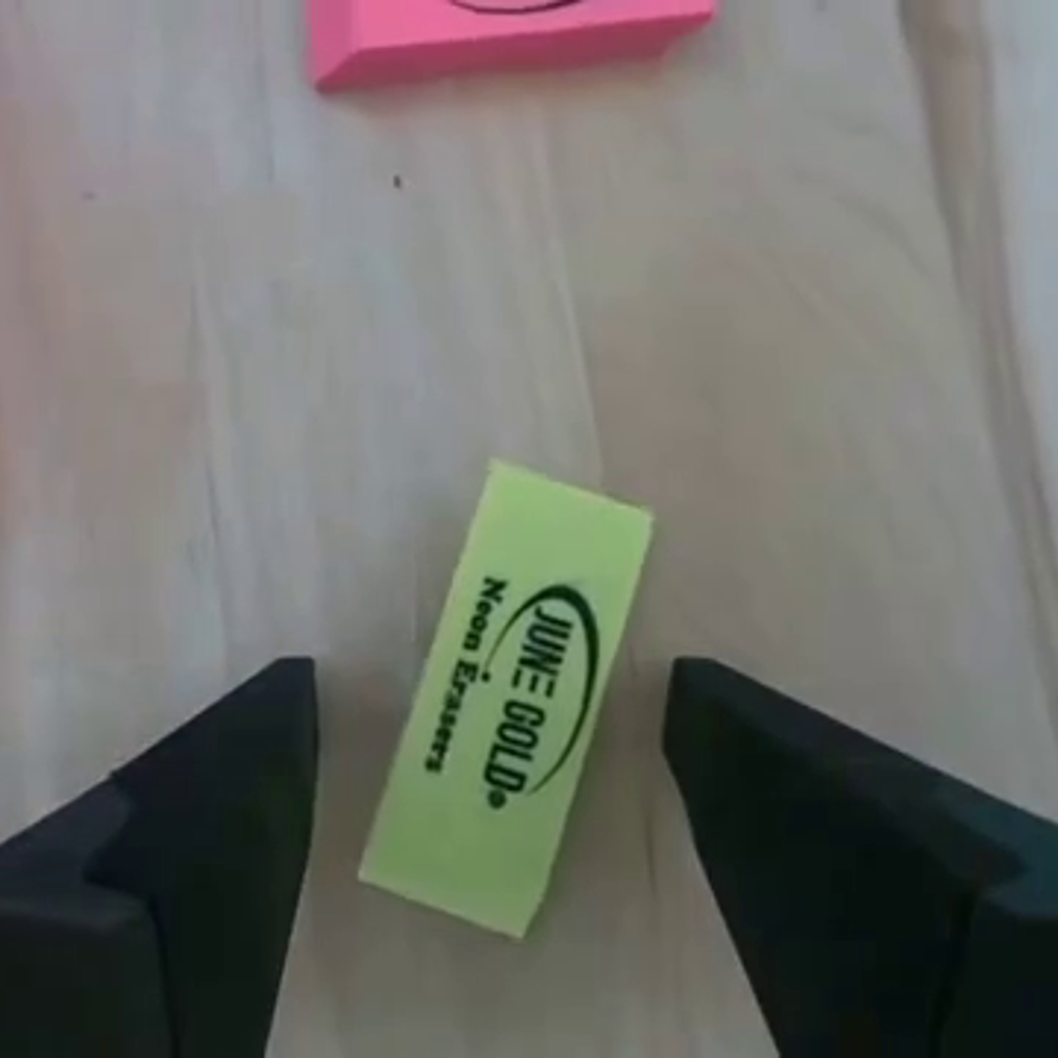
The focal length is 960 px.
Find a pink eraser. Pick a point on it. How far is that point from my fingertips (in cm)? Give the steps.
Where the fingertips would meet: pixel (502, 703), depth ≈ 11.0 cm
Pink eraser: pixel (389, 45), depth ≈ 10.6 cm
Forward = object depth − fingertip depth = 10.6 − 11.0 = -0.4 cm
Right of the fingertips ≈ -1.3 cm
Down from the fingertips ≈ -7.4 cm
Straight-line distance = √(forward² + right² + down²) = √((-0.4)² + (-1.3)² + (-7.4)²) = 7.5 cm
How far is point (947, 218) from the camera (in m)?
0.101
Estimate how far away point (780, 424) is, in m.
0.100
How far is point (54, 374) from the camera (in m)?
0.105
